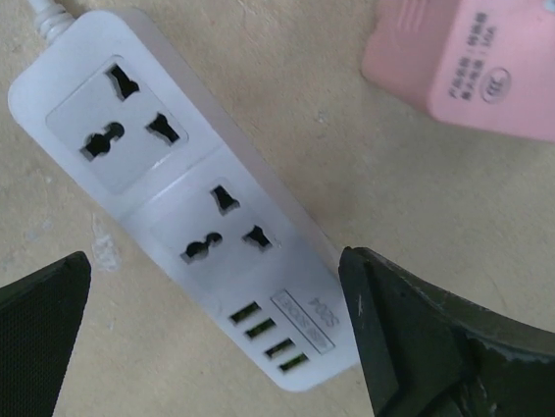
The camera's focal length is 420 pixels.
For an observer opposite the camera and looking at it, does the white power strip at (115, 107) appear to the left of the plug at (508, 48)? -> No
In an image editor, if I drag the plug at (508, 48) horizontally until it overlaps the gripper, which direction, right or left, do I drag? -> Left
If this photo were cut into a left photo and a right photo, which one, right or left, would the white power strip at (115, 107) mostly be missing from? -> Right
